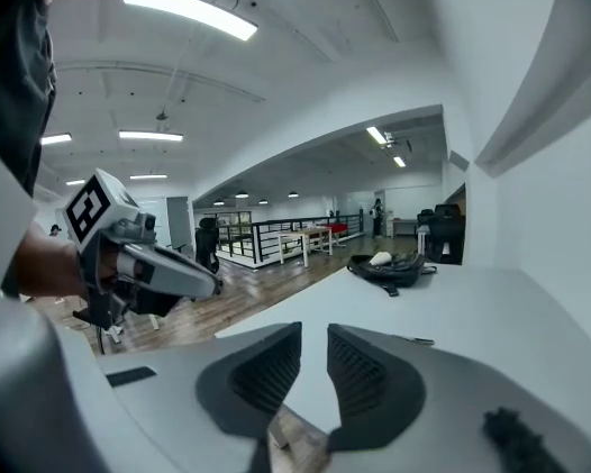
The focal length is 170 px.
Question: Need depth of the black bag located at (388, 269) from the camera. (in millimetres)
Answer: 627 mm

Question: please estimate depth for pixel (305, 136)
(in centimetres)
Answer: 227 cm

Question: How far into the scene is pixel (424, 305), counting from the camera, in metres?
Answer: 0.44 m

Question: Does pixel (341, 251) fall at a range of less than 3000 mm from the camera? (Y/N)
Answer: N

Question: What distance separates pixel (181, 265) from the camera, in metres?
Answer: 0.17 m

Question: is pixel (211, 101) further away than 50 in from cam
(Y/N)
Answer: Y

